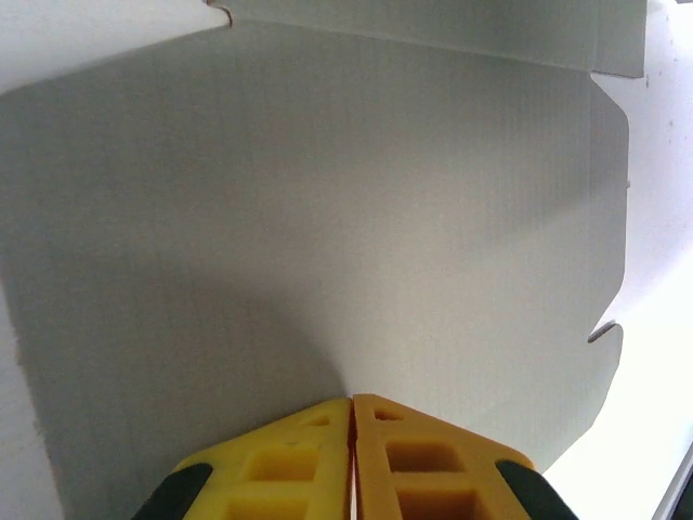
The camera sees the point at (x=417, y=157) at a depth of one hundred one millimetres.
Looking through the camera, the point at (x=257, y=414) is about eighty-two millimetres away.
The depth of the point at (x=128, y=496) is sixty-nine millimetres.
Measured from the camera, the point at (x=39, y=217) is fifty-six millimetres away.
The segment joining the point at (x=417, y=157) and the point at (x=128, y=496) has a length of eighty-eight millimetres.
